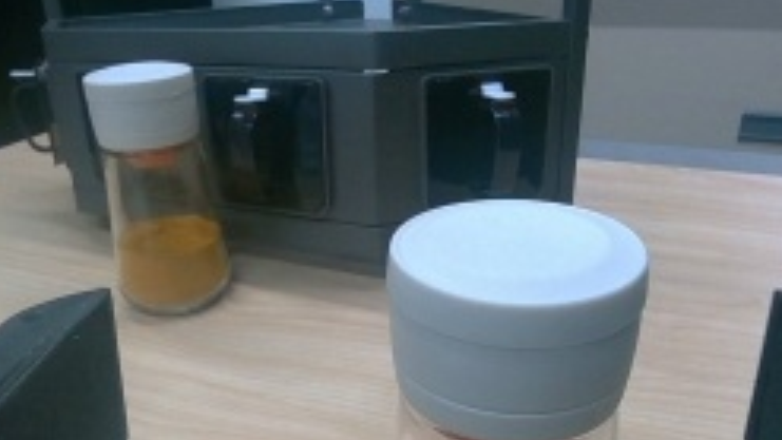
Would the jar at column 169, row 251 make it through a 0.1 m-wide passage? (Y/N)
Y.
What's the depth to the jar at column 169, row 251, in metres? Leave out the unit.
0.42
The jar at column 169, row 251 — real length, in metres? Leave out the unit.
0.15
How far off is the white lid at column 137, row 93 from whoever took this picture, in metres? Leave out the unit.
0.38
